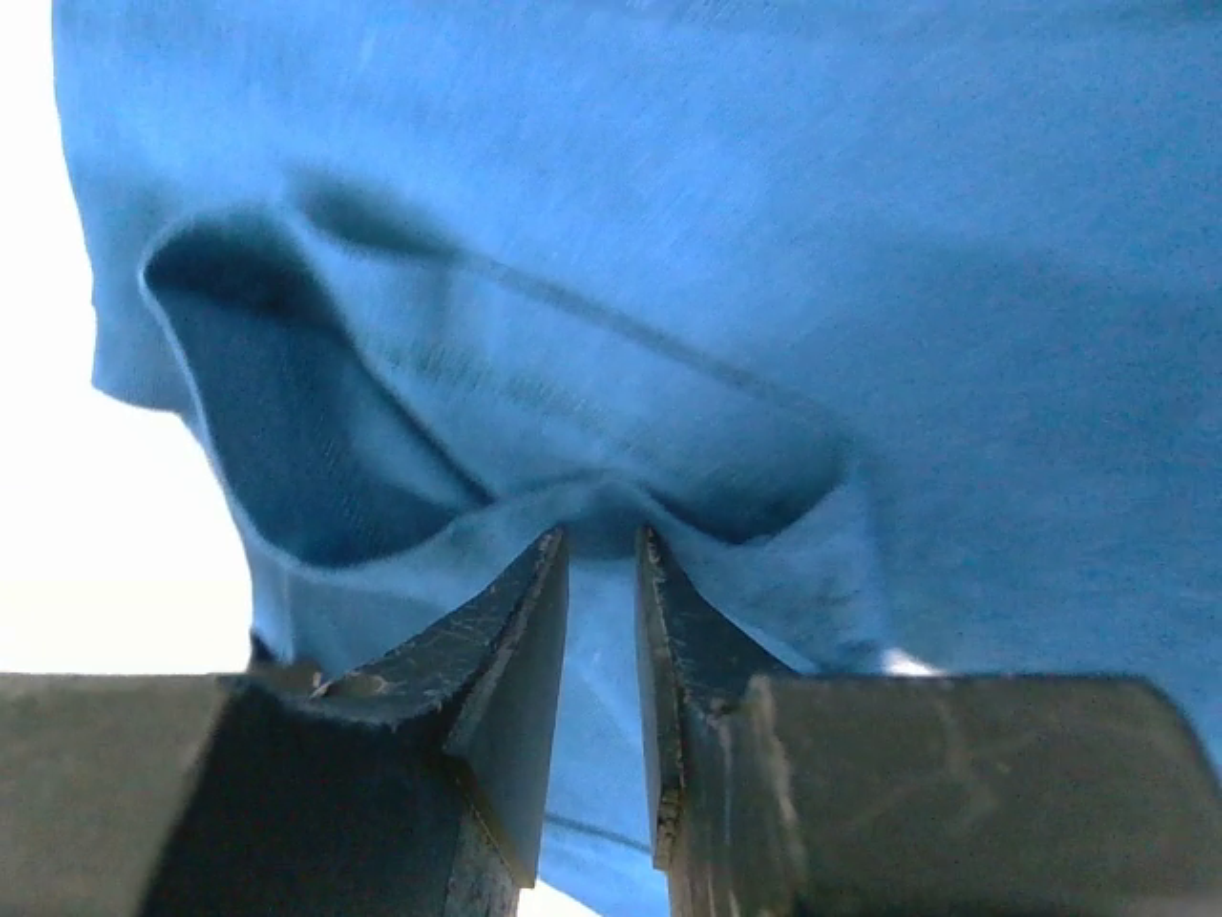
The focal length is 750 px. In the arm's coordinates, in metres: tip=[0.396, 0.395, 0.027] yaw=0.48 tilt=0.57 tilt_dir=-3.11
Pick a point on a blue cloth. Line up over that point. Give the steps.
Blue cloth: at (833, 291)
Spot straight below the gripper: (605, 540)
Error right in the picture ≈ 0.035 m
Error up in the picture ≈ 0.060 m
Picture right, in the arm's axes = (cos(yaw), sin(yaw)) = (cos(0.48), sin(0.48)) = (0.887, 0.462)
Picture up, in the arm's axes = (-sin(yaw), cos(yaw)) = (-0.462, 0.887)
Move = error right × picture right + error up × picture up = 0.035 × (0.887, 0.462) + 0.060 × (-0.462, 0.887) = (0.003, 0.069) m
Goal = tip + move = (0.396, 0.395) + (0.003, 0.069) = (0.399, 0.464) m
Distance to move = √(0.003² + 0.069²) = 0.069 m
Lined up before the move (within 0.02 m)? 0.069 ≥ 0.02, so no
